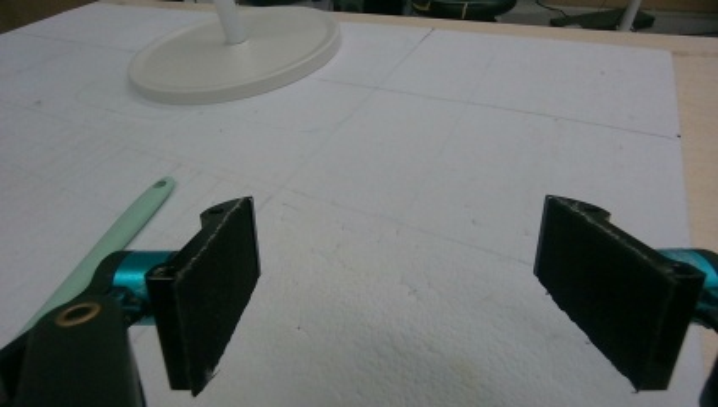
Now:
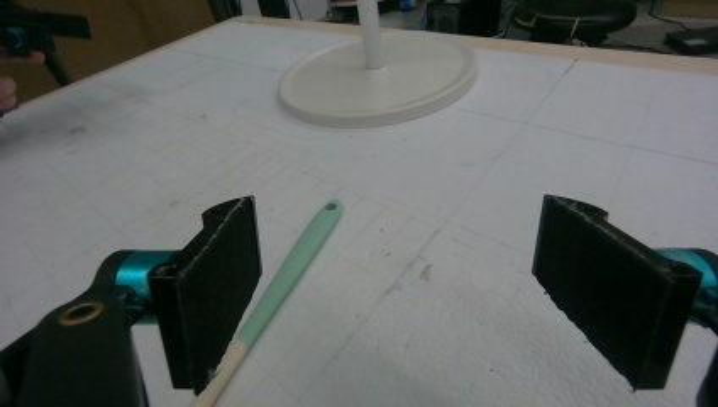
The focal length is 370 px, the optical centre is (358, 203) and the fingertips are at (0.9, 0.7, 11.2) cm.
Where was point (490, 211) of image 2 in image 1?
[326, 173]
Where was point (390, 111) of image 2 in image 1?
[241, 84]
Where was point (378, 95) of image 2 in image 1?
[233, 70]
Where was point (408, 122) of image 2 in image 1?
[264, 95]
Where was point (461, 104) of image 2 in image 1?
[318, 74]
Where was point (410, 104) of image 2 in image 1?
[263, 76]
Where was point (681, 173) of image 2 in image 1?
[505, 124]
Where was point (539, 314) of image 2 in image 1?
[355, 266]
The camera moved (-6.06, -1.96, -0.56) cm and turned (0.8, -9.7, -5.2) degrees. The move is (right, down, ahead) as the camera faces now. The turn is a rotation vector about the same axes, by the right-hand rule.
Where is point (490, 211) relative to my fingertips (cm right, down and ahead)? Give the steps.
Match in image 1: (326, 173)
Lens distortion: small
Without the rotation = (326, 173) rotated by (-0.8, 9.7, 5.2) degrees = (391, 178)
Parallax in x = 391 − 490 = -99 px
Pixels from centre = 391 − 358 = 33 px
Depth = (focal length × move right − pixels from centre × move ahead) / parallax = (370 × (-6.06) − 33 × (-0.56)) / (-99) = (-2242.2 − (-18.48)) / (-99) = -2223.72 / (-99) = 22.5 cm
Right of the camera = (x − centre x) × depth / focal length = (490 − 358) × 22.5 / 370 = 8.0 cm
Down from the camera = (y − centre y) × depth / focal length = (211 − 203) × 22.5 / 370 = 0.5 cm
Offset = (right, down, depth) − fingertips = (8.0, 0.5, 22.5) − (0.9, 0.7, 11.2) = (7.1, -0.2, 11.3) cm
Would closing now pinch that exact spot? no
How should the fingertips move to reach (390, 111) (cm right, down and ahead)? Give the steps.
Match in image 1: (241, 84)
Lens distortion: small
Without the rotation = (241, 84) rotated by (-0.8, 9.7, 5.2) degrees = (318, 87)
Parallax in x = 318 − 390 = -72 px
Pixels from centre = 318 − 358 = -40 px
Depth = (focal length × move right − pixels from centre × move ahead) / parallax = (370 × (-6.06) − (-40) × (-0.56)) / (-72) = (-2242.2 − 22.4) / (-72) = -2264.6 / (-72) = 31.5 cm
Right of the camera = (x − centre x) × depth / focal length = (390 − 358) × 31.5 / 370 = 2.7 cm
Down from the camera = (y − centre y) × depth / focal length = (111 − 203) × 31.5 / 370 = -7.8 cm
Offset = (right, down, depth) − fingertips = (2.7, -7.8, 31.5) − (0.9, 0.7, 11.2) = (1.8, -8.5, 20.3) cm
Would closing now pinch that exact spot? no
